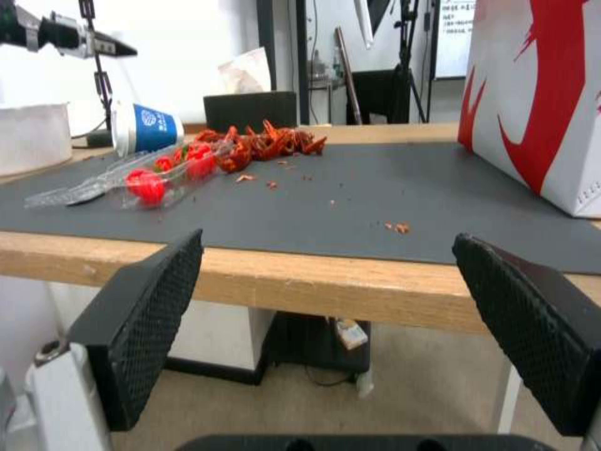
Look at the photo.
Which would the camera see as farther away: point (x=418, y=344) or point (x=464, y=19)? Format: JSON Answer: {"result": "point (x=464, y=19)"}
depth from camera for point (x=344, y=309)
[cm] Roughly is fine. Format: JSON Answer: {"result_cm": 21}
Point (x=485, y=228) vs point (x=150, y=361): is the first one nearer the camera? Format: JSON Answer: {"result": false}
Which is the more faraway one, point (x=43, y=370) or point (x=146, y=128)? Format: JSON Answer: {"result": "point (x=146, y=128)"}
